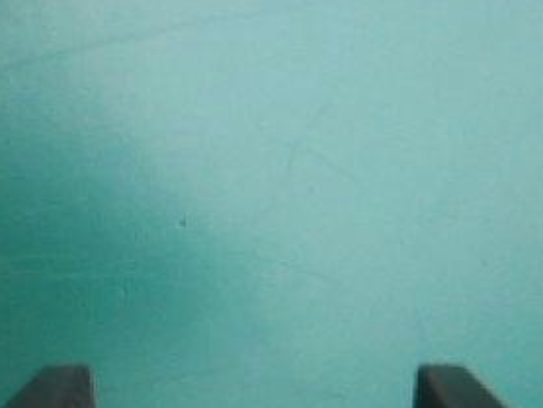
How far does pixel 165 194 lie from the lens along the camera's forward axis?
23.9 centimetres

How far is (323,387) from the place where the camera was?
0.251 metres

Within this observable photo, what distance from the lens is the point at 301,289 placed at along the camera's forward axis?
0.248 meters

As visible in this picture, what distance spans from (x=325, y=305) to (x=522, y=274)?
54 millimetres

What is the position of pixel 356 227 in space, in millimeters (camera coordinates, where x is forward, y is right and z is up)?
(249, 22, -6)

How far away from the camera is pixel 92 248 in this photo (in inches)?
9.33

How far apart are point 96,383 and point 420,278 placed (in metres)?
0.087

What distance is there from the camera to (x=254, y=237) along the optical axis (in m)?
0.244

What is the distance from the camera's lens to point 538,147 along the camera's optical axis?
0.257 m

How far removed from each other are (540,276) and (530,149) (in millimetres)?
34

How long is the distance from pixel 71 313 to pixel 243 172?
0.180ft

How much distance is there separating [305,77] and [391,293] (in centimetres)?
6.1

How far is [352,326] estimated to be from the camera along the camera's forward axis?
0.251 meters

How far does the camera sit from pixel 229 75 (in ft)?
0.788

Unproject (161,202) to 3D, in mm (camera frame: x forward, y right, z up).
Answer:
(239, -27, 0)

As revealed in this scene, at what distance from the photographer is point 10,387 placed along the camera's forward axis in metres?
0.236

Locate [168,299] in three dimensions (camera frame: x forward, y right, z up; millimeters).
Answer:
(242, -26, -24)

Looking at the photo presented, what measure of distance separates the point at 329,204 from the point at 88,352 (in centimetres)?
7.1
